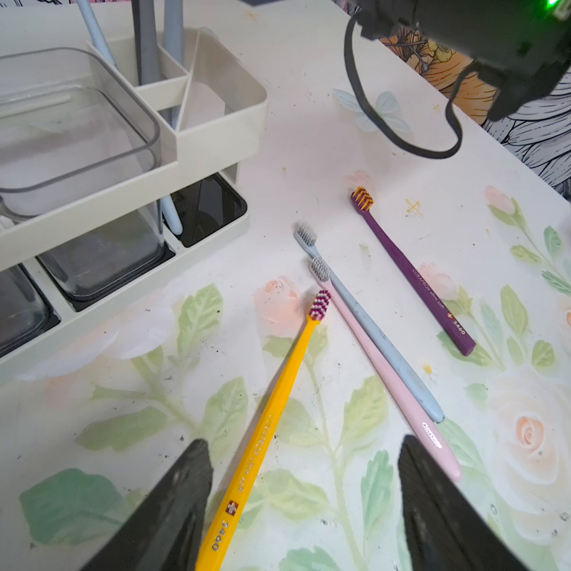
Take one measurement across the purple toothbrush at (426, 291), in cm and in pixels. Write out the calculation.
True size ~ 17.7 cm
Endpoints: (355, 191), (470, 352)
Size in pixels = sqrt((470 - 355)**2 + (352 - 191)**2) = 198 px
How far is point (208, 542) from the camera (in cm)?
16.9
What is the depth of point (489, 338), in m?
0.300
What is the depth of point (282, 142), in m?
0.356
